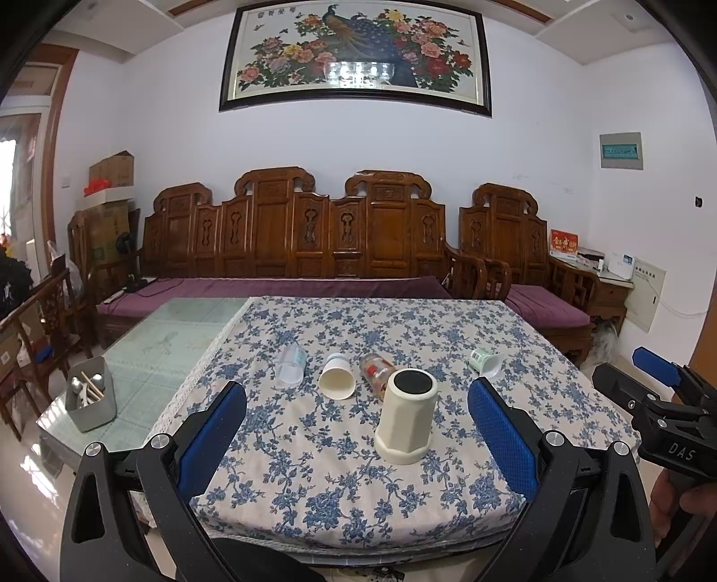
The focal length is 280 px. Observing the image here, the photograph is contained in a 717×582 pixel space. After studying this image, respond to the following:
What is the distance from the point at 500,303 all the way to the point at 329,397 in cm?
80.7

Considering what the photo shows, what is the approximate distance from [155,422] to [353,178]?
1547 mm

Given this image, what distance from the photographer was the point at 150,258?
1.581 m

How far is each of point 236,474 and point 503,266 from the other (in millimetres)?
1187

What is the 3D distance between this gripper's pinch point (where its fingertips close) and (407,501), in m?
0.300

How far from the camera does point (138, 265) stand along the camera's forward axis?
1.524 metres

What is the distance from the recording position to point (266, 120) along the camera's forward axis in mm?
1401

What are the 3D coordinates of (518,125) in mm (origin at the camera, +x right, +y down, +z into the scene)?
(1112, -1251, 1374)

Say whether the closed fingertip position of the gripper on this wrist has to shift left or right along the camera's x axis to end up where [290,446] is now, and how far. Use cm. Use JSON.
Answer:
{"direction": "left", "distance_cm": 10.9}

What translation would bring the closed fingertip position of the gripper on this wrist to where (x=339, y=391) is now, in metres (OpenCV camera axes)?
(-0.037, 0.131, 0.377)

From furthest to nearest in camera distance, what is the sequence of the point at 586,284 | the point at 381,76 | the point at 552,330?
the point at 381,76 → the point at 586,284 → the point at 552,330

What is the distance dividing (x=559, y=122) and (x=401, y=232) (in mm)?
1611

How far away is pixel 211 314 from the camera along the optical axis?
0.837m

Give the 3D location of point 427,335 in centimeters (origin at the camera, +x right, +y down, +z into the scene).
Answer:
(19.5, 8.6, 75.8)

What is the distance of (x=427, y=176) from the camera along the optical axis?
154.5 centimetres

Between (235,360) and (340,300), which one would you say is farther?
(340,300)

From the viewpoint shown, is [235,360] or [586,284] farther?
[586,284]

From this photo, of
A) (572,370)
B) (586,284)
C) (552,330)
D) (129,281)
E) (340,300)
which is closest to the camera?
(572,370)

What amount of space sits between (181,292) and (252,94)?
134.5cm

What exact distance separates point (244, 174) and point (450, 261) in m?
1.373

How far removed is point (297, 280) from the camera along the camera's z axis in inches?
61.56

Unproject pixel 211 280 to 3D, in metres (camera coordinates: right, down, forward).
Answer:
(-0.922, -0.155, 1.551)

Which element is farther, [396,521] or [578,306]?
[578,306]

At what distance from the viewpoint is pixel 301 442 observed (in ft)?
1.311

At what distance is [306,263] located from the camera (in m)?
1.603

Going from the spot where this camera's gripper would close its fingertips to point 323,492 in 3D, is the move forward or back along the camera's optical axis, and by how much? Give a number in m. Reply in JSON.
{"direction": "forward", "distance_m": 0.186}

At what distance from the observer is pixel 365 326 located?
80.0cm
